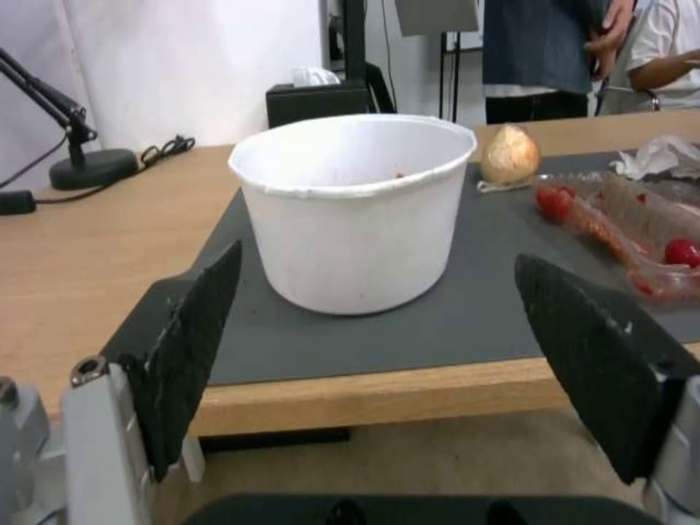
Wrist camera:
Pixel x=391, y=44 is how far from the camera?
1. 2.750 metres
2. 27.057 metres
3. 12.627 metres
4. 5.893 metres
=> 1
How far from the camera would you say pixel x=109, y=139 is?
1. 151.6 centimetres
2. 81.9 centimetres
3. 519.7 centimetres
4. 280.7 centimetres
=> 2
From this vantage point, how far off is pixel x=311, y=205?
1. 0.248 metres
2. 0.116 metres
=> 1
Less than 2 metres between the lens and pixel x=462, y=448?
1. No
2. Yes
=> 2
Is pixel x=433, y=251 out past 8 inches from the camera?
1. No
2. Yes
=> 2
